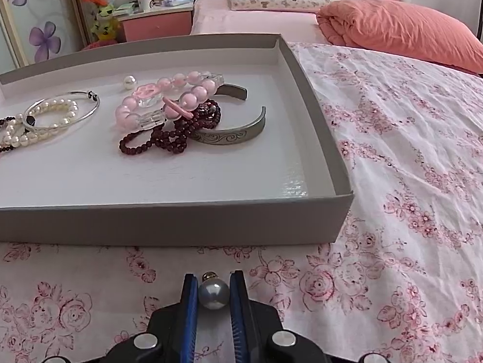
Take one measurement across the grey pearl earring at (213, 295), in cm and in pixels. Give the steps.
Physical span ≈ 1.5 cm
Endpoints: (213, 272), (213, 309)
Span in pixels = 309 - 272 = 37 px
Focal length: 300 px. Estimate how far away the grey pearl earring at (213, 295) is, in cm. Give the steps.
Distance = focal length * physical span / span in pixels = 300 * 1.5 / 37 = 12.2 cm
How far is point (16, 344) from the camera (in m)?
0.111
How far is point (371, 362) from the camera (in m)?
0.064
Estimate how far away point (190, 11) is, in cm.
150.3
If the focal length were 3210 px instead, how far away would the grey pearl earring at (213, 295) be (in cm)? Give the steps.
Distance = focal length * physical span / span in pixels = 3210 * 1.5 / 37 = 130.1 cm
